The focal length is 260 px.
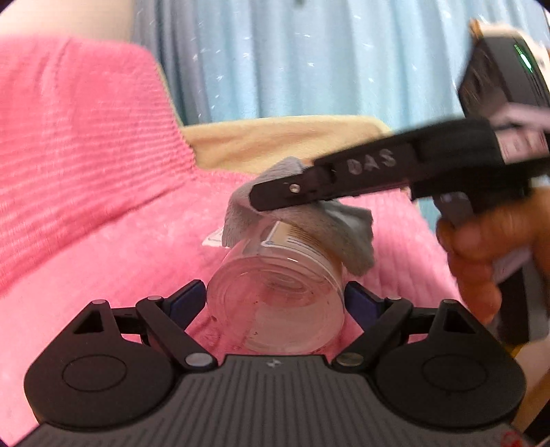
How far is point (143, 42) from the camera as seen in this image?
2.264ft

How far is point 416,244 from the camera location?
0.304 metres

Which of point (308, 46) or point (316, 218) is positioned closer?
point (316, 218)

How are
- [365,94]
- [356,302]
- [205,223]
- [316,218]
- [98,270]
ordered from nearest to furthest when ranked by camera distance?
[356,302] < [316,218] < [98,270] < [205,223] < [365,94]

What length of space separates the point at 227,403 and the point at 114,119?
2.152 ft

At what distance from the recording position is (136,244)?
1.125ft

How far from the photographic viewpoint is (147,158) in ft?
1.935

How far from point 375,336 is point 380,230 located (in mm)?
288

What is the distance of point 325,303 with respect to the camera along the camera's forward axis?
0.121m

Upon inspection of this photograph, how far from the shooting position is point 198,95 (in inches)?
30.74

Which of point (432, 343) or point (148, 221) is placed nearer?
point (432, 343)

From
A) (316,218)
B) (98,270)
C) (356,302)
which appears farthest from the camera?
(98,270)

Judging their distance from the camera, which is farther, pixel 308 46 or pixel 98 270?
pixel 308 46

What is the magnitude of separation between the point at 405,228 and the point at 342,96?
527 mm

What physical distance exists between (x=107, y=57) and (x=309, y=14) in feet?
2.051

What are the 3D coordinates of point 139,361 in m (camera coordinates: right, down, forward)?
(-0.037, 0.036, 0.054)

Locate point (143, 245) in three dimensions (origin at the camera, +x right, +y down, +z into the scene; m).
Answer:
(-0.201, 0.029, 0.342)

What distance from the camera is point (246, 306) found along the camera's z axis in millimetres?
128

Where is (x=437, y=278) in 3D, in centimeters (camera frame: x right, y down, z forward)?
(17.1, 5.7, 23.8)

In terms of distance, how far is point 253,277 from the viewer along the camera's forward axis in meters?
0.122

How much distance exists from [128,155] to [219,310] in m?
0.560

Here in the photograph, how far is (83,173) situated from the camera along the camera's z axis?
1.301ft

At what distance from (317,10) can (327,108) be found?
35.7 centimetres
